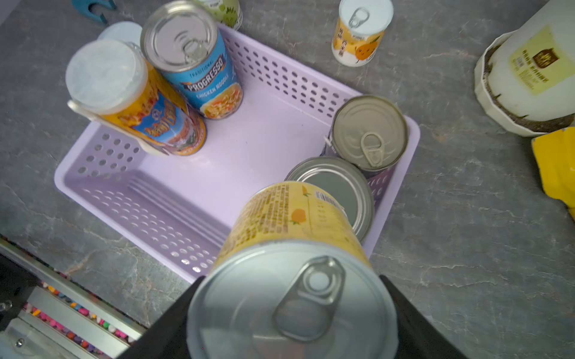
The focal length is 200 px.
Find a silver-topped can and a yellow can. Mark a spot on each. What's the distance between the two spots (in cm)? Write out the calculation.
Silver-topped can: at (368, 136), depth ≈ 19.5 cm
Yellow can: at (364, 19), depth ≈ 27.7 cm
Offset across the image ≈ 16.7 cm
Depth offset = 27.7 − 19.5 = 8.2 cm
Distance = √(offset across the image² + depth offset²) = √(16.7² + 8.2²) = 18.6 cm
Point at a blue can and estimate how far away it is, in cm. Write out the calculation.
Location: (182, 44)
Edges: (171, 84), (221, 36)
Apparent span = √((221 − 171)² + (84 − 36)²) = 69 px
Actual span ≈ 7.3 cm
Depth = focal length × actual span ÷ apparent span = 200 × 7.3 ÷ 69 = 21.2 cm
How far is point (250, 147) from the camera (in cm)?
30.6
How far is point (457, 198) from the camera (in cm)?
28.8
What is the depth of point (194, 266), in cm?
21.8
